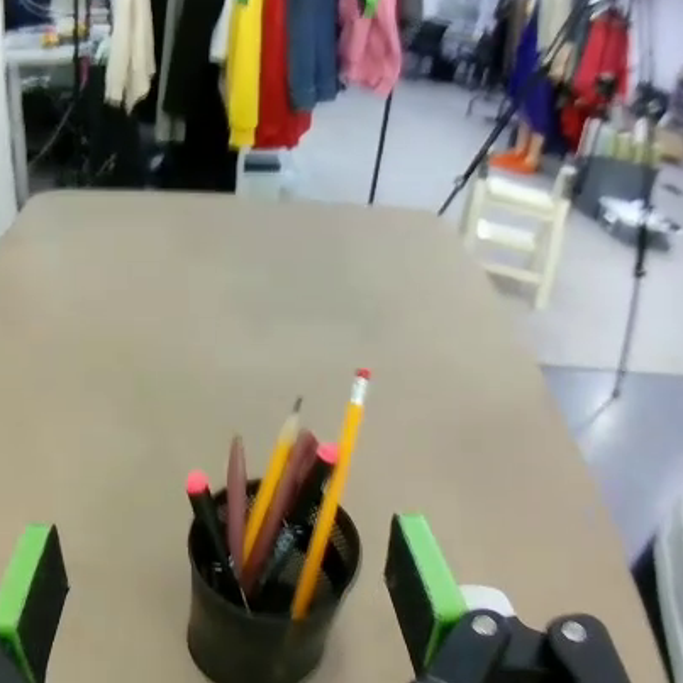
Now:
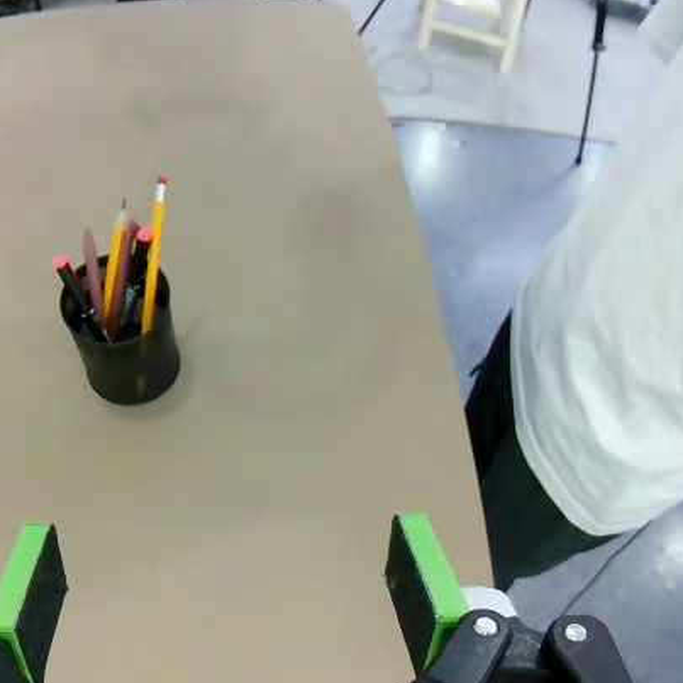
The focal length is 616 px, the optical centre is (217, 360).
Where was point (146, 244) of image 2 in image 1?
[311, 467]
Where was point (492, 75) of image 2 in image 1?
[526, 312]
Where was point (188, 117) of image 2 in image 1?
[295, 321]
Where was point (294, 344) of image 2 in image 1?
hidden
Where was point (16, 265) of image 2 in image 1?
[77, 478]
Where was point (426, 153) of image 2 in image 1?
hidden
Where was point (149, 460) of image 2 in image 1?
out of view
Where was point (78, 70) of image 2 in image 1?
[157, 254]
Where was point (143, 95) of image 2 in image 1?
[236, 291]
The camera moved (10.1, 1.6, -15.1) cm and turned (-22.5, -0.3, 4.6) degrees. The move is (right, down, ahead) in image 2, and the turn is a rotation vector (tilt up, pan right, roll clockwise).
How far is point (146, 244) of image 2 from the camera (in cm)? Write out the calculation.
Same point in image 1: (311, 467)
Lens distortion: small
Without the rotation = (311, 467) rotated by (22.5, 0.3, -4.6) degrees = (314, 214)
Parallax in x = 314 − 146 = 168 px
Pixels from centre = 314 − 217 = 97 px
Depth = (focal length × move right − pixels from centre × move ahead) / parallax = (616 × 10.1 − 97 × (-15.1)) / 168 = (6221.6 − (-1464.7)) / 168 = 7686.3 / 168 = 45.8 cm
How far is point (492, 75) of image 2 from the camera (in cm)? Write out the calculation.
Same point in image 1: (526, 312)
Lens distortion: too large to triangulate
Depth by eye ≈ 229.9 cm
